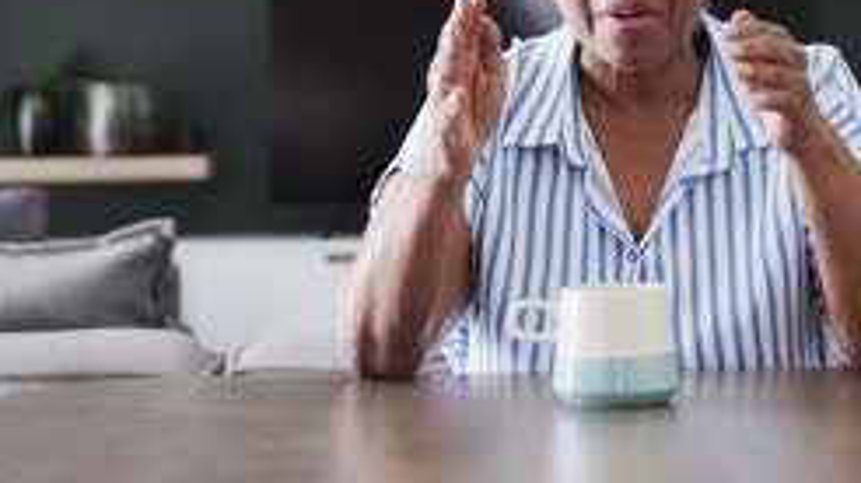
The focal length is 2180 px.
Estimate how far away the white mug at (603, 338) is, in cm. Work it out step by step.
Endpoints: (509, 333), (674, 333)
Real size: about 12.4 cm
Apparent size = 674 - 509 = 165 px
Depth = focal length * real size / apparent size = 2180 * 12.4 / 165 = 163.8 cm
